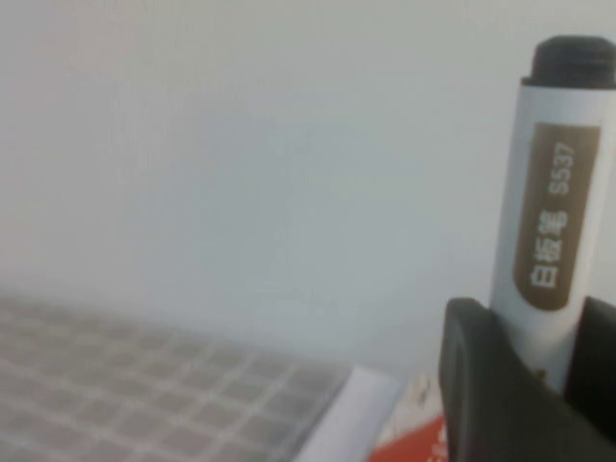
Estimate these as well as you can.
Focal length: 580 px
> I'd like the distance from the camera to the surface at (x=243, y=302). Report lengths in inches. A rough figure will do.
Approximately 19in
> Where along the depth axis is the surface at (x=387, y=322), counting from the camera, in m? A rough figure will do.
Approximately 0.44m
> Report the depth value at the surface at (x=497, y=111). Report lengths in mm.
Approximately 343mm
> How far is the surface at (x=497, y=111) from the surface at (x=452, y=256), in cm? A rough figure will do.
Approximately 10cm
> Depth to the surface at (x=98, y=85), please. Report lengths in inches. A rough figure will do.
Approximately 17in
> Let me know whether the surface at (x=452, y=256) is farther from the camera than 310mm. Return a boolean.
True
